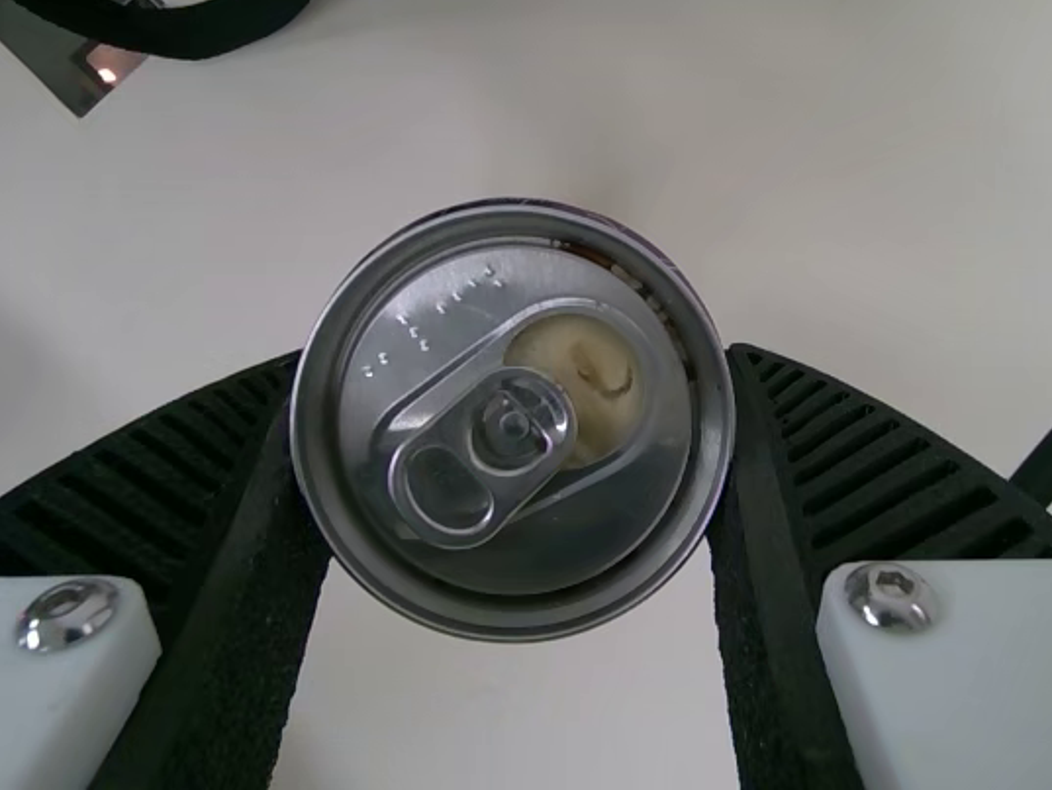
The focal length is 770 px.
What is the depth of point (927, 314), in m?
0.319
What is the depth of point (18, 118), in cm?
31.6
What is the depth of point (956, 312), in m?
0.320
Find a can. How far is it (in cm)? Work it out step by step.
Pixel: (516, 416)
Edge pixels: (290, 420), (733, 420)
Size in the image = 733 - 290 = 443 px
Physical size: about 5.4 cm
Distance from the camera = focal length * physical size / size in the image = 770 * 5.4 / 443 = 9.4 cm
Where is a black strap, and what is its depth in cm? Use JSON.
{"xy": [181, 26], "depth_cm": 31.9}
